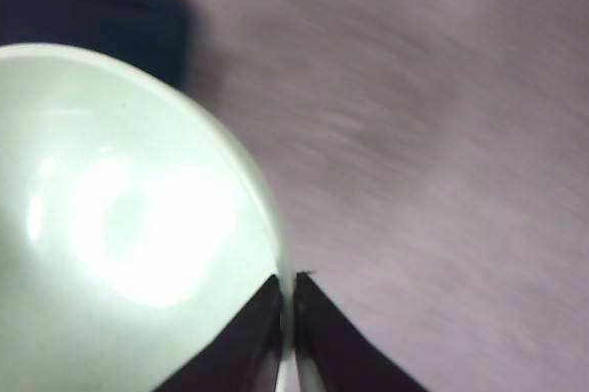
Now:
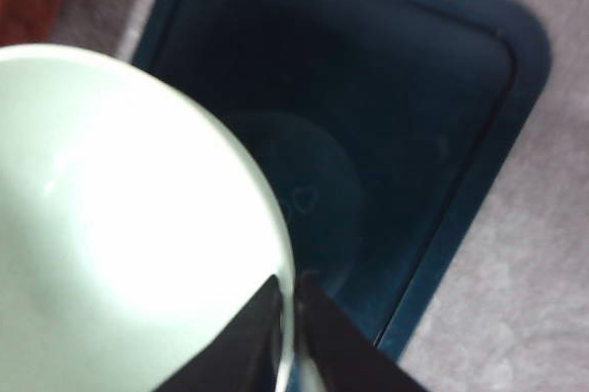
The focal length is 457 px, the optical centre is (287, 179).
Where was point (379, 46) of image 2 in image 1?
[103, 35]
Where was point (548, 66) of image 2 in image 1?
[199, 28]
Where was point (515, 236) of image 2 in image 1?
hidden
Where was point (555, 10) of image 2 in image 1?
out of view
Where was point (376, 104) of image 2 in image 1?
hidden
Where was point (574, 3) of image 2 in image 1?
out of view
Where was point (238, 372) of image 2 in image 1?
on the gripper
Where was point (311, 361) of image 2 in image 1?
on the gripper
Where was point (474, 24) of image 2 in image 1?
[154, 10]
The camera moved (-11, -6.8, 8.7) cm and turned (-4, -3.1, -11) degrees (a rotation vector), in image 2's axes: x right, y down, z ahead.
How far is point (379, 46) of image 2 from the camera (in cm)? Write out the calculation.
Match in image 1: (103, 35)
Lens distortion: small
Corrected for the turn = (103, 35) rotated by (4, 3.1, 11) degrees = (160, -28)
Parallax in x = 160 - 379 = -219 px
Pixels from centre = 160 - 287 = -127 px
Depth = (focal length * move right - pixels from centre * move ahead) / parallax = (457 * (-11) - (-127) * 8.7) / (-219) = (-5027 - (-1104.9)) / (-219) = -3922.1 / (-219) = 17.9 cm
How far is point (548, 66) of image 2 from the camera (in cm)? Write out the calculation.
Match in image 1: (199, 28)
Lens distortion: small
Corrected for the turn = (199, 28) rotated by (4, 3.1, 11) degrees = (256, -19)
Parallax in x = 256 - 548 = -292 px
Pixels from centre = 256 - 287 = -31 px
Depth = (focal length * move right - pixels from centre * move ahead) / parallax = (457 * (-11) - (-31) * 8.7) / (-292) = (-5027 - (-269.7)) / (-292) = -4757.3 / (-292) = 16.3 cm
